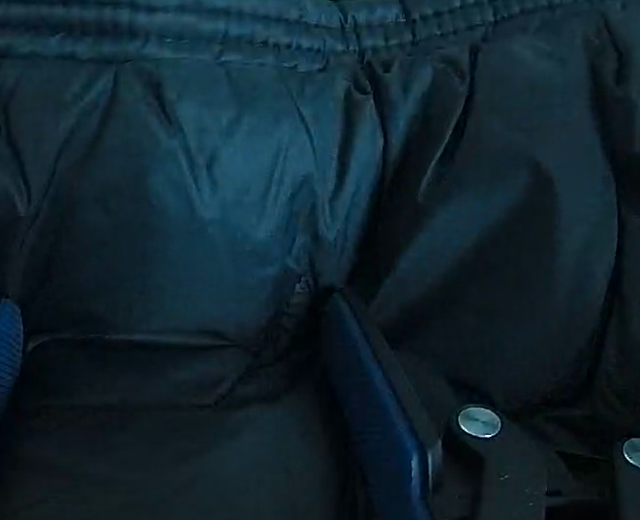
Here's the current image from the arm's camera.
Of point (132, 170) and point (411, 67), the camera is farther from point (411, 67).
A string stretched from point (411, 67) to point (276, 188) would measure 4.1cm.
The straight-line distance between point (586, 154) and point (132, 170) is 9.2cm.
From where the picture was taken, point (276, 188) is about 11.0cm away.
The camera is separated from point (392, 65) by 12.4cm.
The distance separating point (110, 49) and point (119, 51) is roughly 0.2cm.
